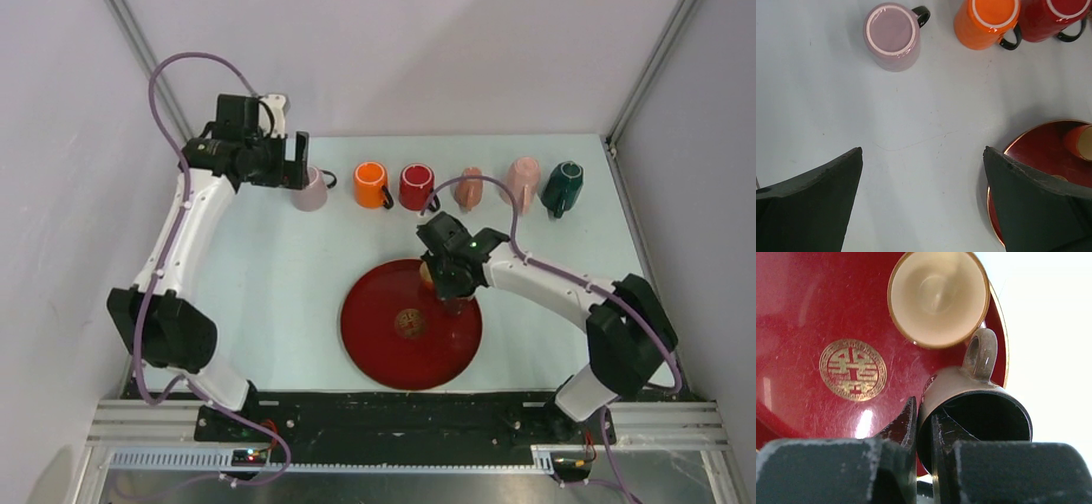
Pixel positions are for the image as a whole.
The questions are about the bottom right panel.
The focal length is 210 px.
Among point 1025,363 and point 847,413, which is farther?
point 847,413

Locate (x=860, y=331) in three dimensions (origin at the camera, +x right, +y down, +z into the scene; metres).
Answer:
(-0.059, -0.042, 0.194)

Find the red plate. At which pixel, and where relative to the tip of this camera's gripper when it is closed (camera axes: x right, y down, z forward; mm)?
(798, 304), offset (-111, -81, 35)

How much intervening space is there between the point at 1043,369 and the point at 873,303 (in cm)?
17.9

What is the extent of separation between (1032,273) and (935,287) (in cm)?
9.5

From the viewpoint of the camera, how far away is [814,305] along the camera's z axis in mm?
184

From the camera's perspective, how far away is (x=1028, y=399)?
225 millimetres

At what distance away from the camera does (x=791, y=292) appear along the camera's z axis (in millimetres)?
180

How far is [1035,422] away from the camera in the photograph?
9.41 inches

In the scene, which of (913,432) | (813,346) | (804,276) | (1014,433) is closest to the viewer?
(913,432)

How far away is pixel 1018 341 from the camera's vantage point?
0.197 metres

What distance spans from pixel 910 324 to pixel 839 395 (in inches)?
5.24

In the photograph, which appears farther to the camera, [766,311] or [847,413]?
[847,413]

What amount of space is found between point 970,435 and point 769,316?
0.688 ft

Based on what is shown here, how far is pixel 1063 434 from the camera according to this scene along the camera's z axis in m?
0.245

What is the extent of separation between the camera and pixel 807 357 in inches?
8.13

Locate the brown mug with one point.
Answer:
[966,385]

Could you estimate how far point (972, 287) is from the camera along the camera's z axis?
0.126 m

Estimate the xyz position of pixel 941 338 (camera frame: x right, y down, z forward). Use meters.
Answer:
(0.012, -0.025, 0.137)
